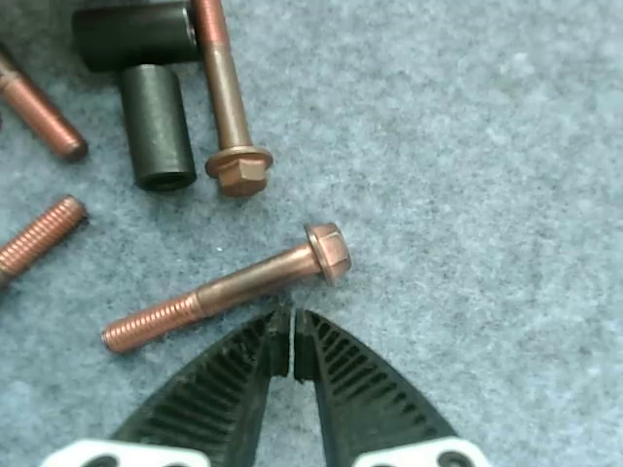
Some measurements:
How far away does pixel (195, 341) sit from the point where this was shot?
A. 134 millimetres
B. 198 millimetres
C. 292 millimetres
A
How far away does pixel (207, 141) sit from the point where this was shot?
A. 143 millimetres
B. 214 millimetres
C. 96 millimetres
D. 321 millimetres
A
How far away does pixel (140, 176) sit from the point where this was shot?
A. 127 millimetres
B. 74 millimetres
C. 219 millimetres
A
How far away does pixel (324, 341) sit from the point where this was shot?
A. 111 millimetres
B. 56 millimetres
A
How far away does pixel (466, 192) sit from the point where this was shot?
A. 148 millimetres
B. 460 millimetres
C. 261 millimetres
A
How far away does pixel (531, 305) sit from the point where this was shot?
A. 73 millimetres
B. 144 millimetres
B
